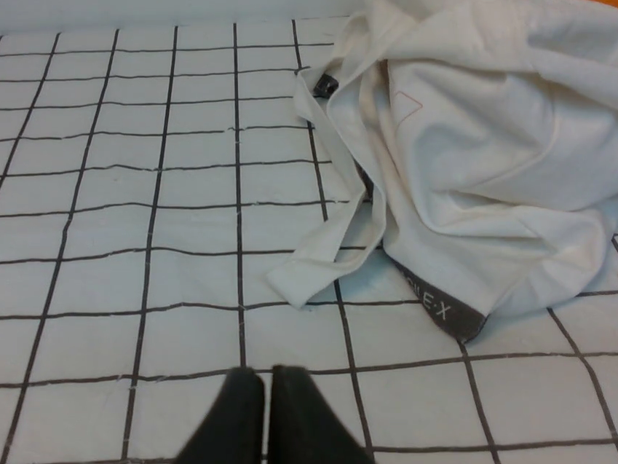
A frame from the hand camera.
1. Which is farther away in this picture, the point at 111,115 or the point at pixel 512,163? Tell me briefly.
The point at 111,115.
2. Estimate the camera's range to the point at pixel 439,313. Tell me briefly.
That's 303 mm.
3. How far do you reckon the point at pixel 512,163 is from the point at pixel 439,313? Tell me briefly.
It's about 80 mm.
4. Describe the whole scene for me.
A white surface with uneven black grid lines fills most of the view. On the right is a heap of white fabric with a pale strap hanging off it, a small red outline on the cloth, and a dark strip with light lettering near its lower edge. The dark tips of a gripper poke in at the bottom, and a bit of orange shows in the top right corner.
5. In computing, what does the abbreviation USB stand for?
Universal Serial Bus
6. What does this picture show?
A crumpled piece of white fabric with a loose strap and dark strips lies on a white surface marked with a black grid, with dark gripper jaws at the bottom edge.
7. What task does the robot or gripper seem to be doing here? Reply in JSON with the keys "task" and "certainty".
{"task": "possibly approaching a crumpled white cloth item to grasp or handle it", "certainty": "low"}
